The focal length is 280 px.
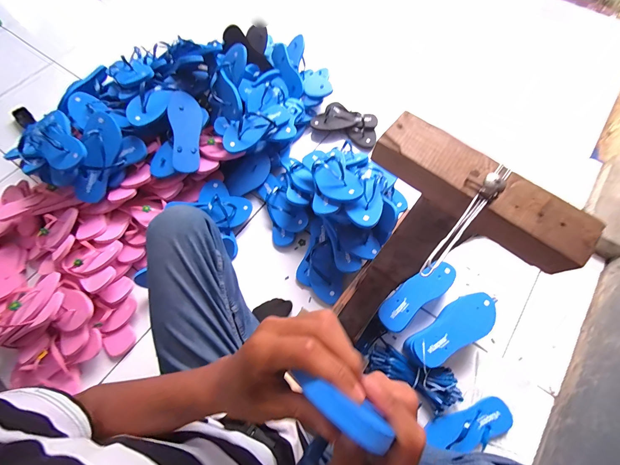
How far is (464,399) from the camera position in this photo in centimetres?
67.8

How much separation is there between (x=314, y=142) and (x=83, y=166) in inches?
28.02

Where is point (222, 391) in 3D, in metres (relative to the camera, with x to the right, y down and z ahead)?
(-0.070, 0.128, 0.226)

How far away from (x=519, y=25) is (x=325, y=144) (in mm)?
1387

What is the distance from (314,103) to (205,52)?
0.37 m

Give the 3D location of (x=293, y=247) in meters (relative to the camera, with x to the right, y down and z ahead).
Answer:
(-0.048, 0.045, 0.843)

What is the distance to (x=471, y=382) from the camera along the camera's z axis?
692mm

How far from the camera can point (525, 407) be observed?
2.188 ft

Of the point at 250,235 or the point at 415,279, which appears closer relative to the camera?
the point at 415,279

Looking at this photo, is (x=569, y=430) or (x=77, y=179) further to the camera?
(x=77, y=179)

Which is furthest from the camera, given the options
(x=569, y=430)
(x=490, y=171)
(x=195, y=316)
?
(x=569, y=430)

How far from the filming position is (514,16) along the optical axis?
5.242ft

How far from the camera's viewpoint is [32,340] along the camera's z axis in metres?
0.68

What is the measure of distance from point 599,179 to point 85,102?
1552mm

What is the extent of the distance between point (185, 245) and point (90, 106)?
2.083ft

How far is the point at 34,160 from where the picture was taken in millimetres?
750

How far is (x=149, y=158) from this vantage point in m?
0.79

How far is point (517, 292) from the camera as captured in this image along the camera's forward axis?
2.562 feet

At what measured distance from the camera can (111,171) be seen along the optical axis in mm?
750

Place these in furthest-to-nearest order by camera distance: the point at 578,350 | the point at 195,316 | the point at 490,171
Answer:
1. the point at 578,350
2. the point at 195,316
3. the point at 490,171

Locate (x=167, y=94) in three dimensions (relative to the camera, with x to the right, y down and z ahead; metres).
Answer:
(-0.394, -0.383, 0.777)

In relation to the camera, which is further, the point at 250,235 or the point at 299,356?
the point at 250,235

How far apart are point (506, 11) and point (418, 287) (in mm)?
1877
